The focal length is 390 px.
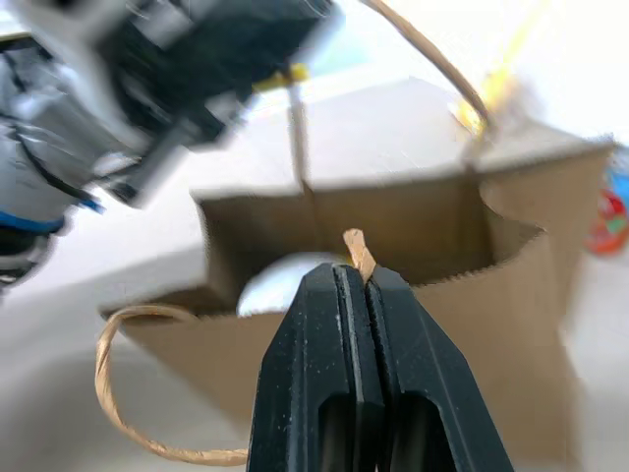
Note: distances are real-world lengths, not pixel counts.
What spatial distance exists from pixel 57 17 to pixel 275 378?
0.16m

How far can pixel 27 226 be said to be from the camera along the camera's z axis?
0.24 m

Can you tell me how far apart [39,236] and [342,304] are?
26.4cm

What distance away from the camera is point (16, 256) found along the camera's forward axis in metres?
0.25

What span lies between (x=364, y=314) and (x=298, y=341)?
13mm

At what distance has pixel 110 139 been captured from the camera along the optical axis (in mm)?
204

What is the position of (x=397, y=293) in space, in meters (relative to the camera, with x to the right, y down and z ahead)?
(0.017, 0.011, 0.077)

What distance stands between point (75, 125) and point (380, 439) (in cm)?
21.6

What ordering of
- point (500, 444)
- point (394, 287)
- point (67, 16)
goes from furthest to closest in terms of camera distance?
point (67, 16) → point (394, 287) → point (500, 444)

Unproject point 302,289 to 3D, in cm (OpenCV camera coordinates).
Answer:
(-0.1, 1.1, 7.7)

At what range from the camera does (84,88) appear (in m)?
0.17

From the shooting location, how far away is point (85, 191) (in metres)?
0.24

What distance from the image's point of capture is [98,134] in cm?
20.5

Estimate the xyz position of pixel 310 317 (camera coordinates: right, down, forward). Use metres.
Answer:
(0.000, 0.014, 0.069)

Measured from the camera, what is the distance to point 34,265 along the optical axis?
0.27 meters

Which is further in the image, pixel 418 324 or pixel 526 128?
pixel 526 128

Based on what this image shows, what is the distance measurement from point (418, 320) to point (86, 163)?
0.707 feet

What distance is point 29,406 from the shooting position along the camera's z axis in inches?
11.74

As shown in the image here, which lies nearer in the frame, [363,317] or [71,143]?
[363,317]

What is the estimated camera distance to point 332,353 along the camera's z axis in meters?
0.06

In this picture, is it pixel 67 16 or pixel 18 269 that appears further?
pixel 18 269

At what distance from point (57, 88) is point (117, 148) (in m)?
0.04

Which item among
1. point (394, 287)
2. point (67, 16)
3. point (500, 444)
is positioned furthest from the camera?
point (67, 16)
